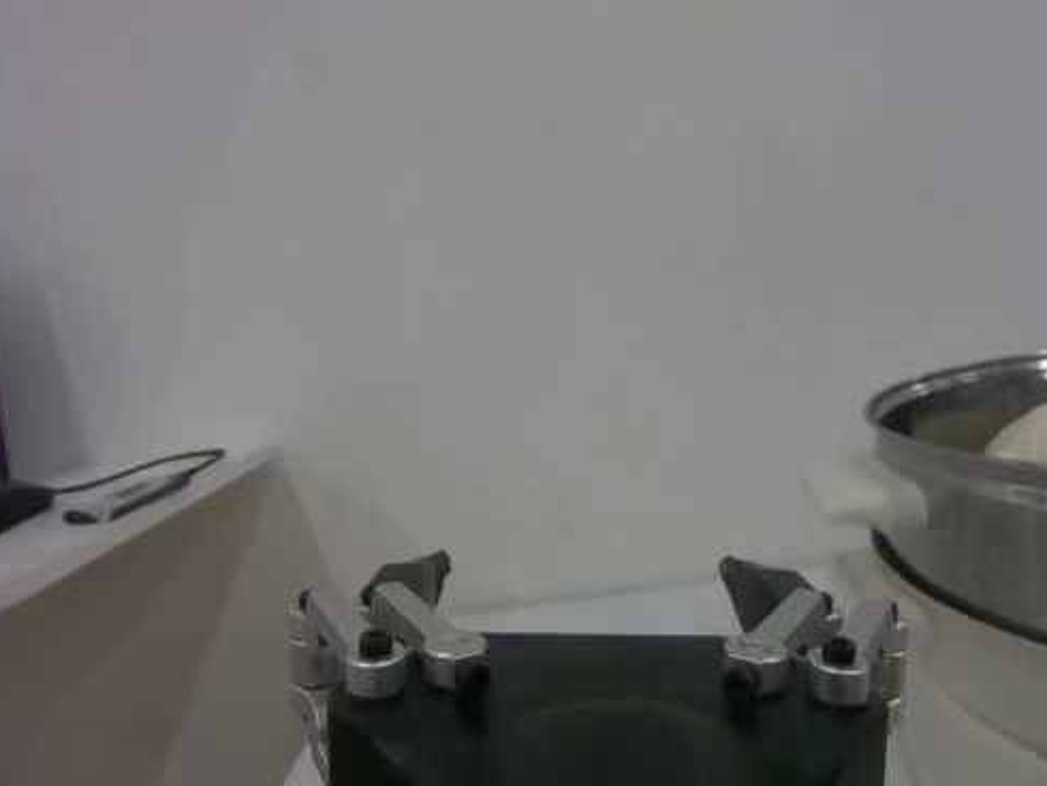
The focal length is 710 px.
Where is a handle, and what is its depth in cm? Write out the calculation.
Position in the image: (864, 494)
Edges: (810, 492), (922, 492)
Span in pixels = 922 − 810 = 112 px
Actual span ≈ 5.2 cm
Distance from the camera = focal length × actual span ÷ span in pixels = 710 × 5.2 ÷ 112 = 33.0 cm
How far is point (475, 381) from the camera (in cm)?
69.7
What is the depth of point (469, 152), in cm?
66.8
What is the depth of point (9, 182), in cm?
70.2
